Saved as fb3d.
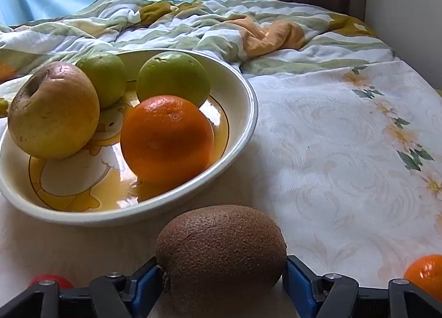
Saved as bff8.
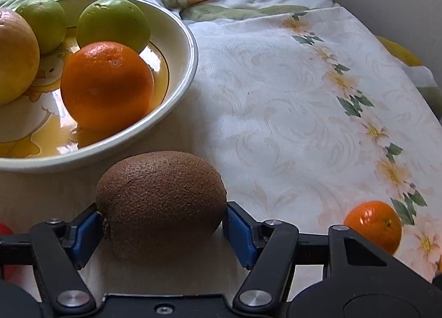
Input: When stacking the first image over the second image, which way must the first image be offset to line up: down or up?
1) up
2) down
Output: 1
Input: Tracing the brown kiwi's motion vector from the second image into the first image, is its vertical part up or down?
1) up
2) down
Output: 2
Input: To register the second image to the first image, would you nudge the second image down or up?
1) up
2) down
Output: 2
